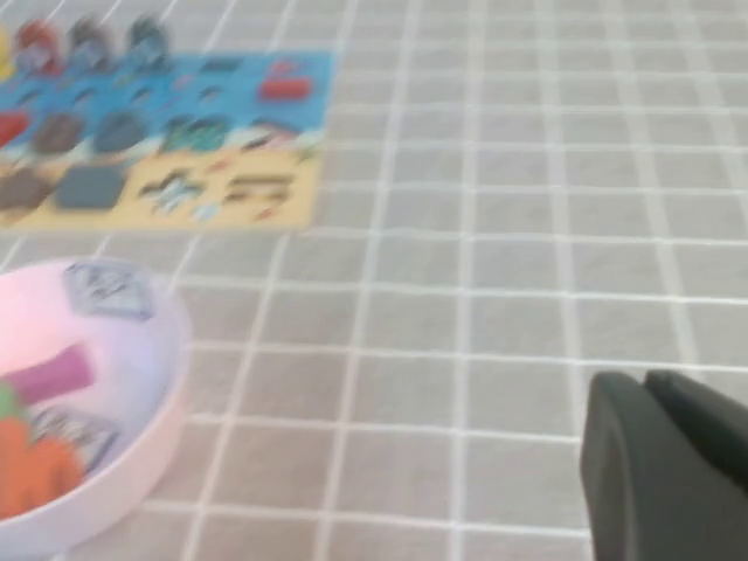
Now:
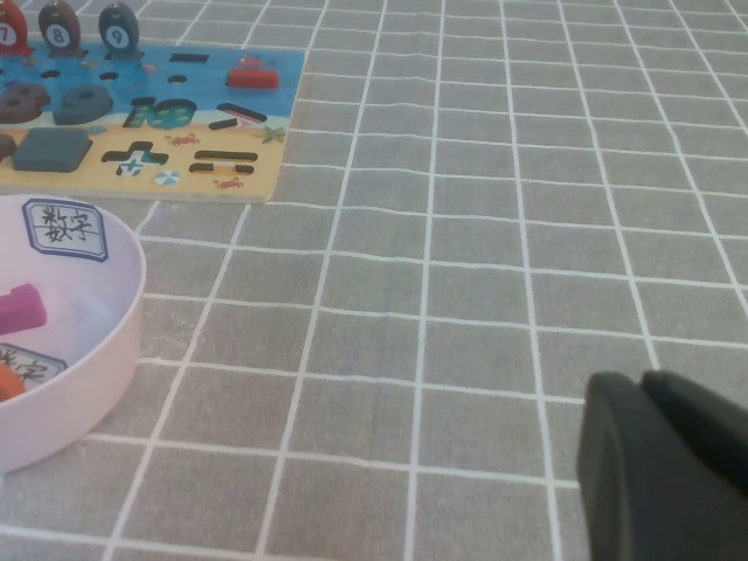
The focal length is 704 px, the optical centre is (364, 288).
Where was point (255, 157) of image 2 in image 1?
[291, 179]
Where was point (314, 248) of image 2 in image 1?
[351, 281]
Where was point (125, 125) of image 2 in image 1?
[162, 150]
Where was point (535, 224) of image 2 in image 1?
[579, 240]
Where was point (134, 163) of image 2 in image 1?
[172, 194]
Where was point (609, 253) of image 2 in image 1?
[655, 270]
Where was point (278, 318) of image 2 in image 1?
[318, 363]
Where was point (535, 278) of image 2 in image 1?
[578, 304]
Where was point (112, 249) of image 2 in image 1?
[154, 312]
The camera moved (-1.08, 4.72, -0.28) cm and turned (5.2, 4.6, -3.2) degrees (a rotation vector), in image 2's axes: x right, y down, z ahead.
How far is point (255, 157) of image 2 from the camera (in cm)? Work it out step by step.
In image 1: (291, 179)
Lens distortion: small
Without the rotation = (291, 179) rotated by (-5.2, -4.6, 3.2) degrees = (239, 237)
Shift in y = 237 - 157 = 80 px
Pixels from centre = 237 - 288 = -51 px
Depth = (focal length * move down - pixels from centre * move ahead) / shift = (704 * 4.72 - (-51) * (-0.28)) / 80 = (3322.88 - 14.28) / 80 = 3308.6 / 80 = 41.4 cm
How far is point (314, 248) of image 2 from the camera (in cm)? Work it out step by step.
In image 1: (351, 281)
Lens distortion: small
Without the rotation = (351, 281) rotated by (-5.2, -4.6, 3.2) degrees = (293, 343)
Shift in y = 343 - 248 = 95 px
Pixels from centre = 343 - 288 = 55 px
Depth = (focal length * move down - pixels from centre * move ahead) / shift = (704 * 4.72 - 55 * (-0.28)) / 95 = (3322.88 - (-15.4)) / 95 = 3338.28 / 95 = 35.1 cm
